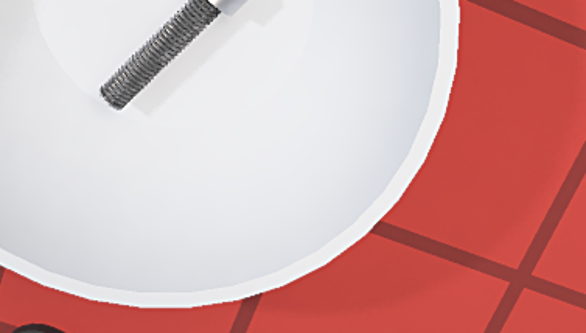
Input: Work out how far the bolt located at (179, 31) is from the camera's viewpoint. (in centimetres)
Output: 17.9 cm
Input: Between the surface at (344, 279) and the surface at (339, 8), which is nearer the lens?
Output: the surface at (339, 8)
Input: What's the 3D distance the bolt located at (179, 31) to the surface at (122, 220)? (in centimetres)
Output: 3.8 cm
